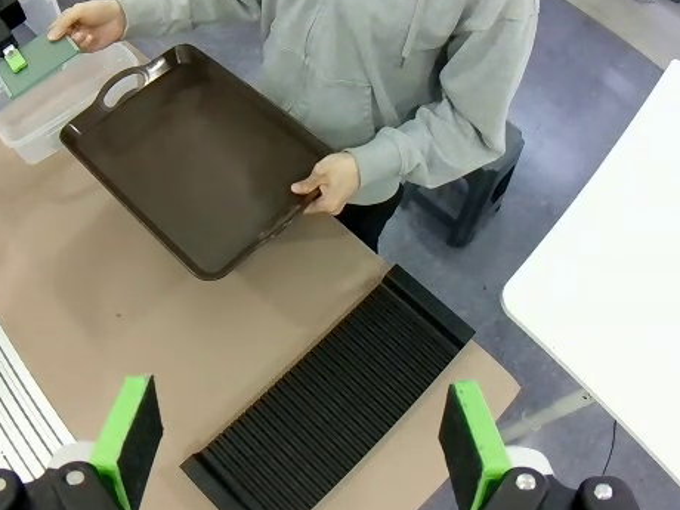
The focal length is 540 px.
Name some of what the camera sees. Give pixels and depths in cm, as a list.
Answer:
- rack (330, 413): 80.1 cm

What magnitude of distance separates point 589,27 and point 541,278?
2.643 meters

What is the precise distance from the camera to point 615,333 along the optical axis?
93.3 cm

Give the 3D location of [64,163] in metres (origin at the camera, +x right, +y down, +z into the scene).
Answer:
(-0.563, -0.188, 0.984)

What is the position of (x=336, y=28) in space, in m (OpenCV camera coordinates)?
(-0.001, -0.343, 0.763)

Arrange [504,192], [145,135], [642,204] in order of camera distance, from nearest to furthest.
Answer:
[145,135] < [642,204] < [504,192]

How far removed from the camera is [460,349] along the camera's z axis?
86.2 centimetres

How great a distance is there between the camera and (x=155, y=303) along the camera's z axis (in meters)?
0.871

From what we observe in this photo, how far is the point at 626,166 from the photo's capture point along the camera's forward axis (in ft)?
3.714

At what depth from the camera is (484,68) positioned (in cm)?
72.8

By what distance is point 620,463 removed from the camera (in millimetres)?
1667

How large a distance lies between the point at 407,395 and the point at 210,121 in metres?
0.554

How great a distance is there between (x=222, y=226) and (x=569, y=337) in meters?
0.647

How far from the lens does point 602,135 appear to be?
2.421 metres

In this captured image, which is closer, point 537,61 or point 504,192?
point 504,192

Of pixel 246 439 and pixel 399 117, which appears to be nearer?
pixel 246 439

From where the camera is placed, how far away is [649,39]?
291.4 centimetres

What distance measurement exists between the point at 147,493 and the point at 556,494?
780mm
